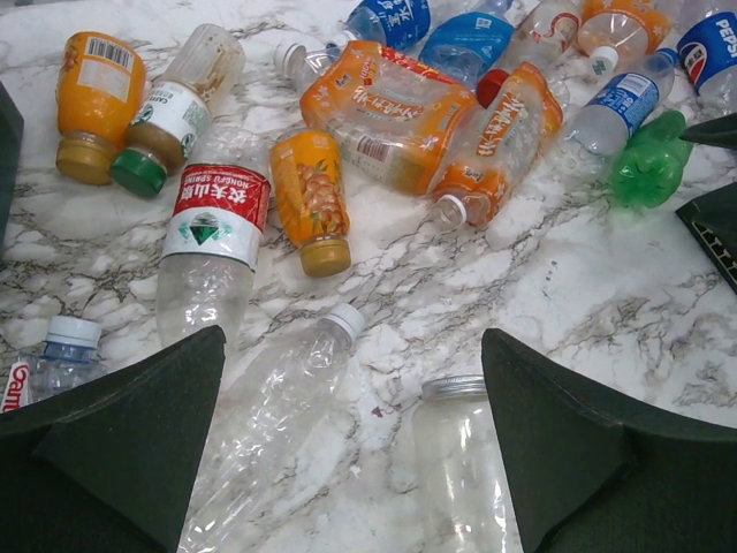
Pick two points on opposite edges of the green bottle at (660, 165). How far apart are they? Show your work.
True span ≈ 6.2 cm
Edge pixels: (627, 143), (681, 179)
Span in the image = √((681 − 627)² + (179 − 143)²) = 65 px
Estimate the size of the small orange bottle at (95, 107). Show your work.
True span ≈ 12.3 cm
Edge pixels: (80, 180), (111, 37)
Span in the image = √((111 − 80)² + (180 − 37)²) = 146 px
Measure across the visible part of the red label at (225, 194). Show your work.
True span ≈ 6.8 cm
Edge pixels: (181, 186), (268, 203)
Span in the image = √((268 − 181)² + (203 − 186)²) = 89 px
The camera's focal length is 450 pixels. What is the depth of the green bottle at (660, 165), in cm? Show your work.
Distance = focal length × true span ÷ span in the image = 450 × 6.2 ÷ 65 = 42.9 cm
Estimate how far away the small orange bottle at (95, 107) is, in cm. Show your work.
Distance = focal length × true span ÷ span in the image = 450 × 12.3 ÷ 146 = 37.9 cm
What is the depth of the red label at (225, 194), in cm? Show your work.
Distance = focal length × true span ÷ span in the image = 450 × 6.8 ÷ 89 = 34.4 cm
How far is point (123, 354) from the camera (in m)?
0.339
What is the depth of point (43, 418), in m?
0.077
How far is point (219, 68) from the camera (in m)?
0.403
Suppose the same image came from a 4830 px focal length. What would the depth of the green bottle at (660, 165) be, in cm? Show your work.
Distance = focal length × true span ÷ span in the image = 4830 × 6.2 ÷ 65 = 460.7 cm
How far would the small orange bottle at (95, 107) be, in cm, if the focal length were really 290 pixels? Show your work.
Distance = focal length × true span ÷ span in the image = 290 × 12.3 ÷ 146 = 24.4 cm
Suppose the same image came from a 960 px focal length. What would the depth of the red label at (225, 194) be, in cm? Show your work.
Distance = focal length × true span ÷ span in the image = 960 × 6.8 ÷ 89 = 73.3 cm
